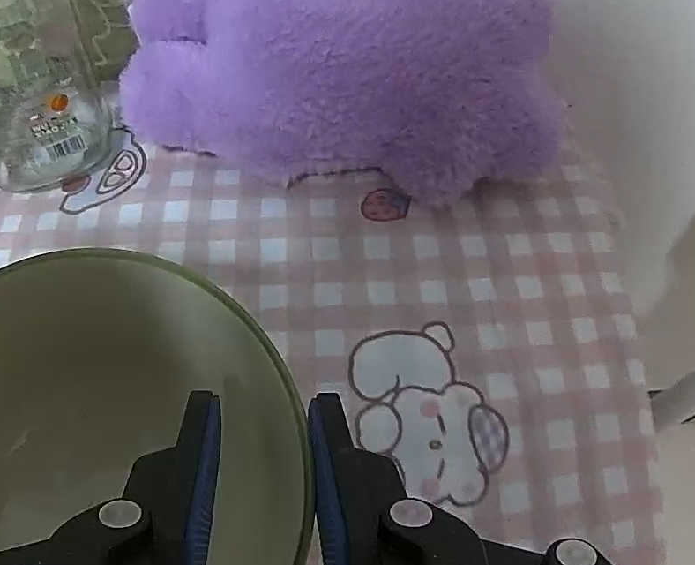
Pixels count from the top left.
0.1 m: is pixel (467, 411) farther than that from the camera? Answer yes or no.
Yes.
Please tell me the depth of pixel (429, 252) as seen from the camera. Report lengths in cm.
26.0 cm.
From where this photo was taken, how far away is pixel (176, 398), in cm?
14.6 cm.
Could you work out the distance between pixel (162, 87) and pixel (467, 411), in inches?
8.2 in.
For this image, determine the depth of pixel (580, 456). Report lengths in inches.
8.3 in.
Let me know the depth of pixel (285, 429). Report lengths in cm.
11.5 cm.
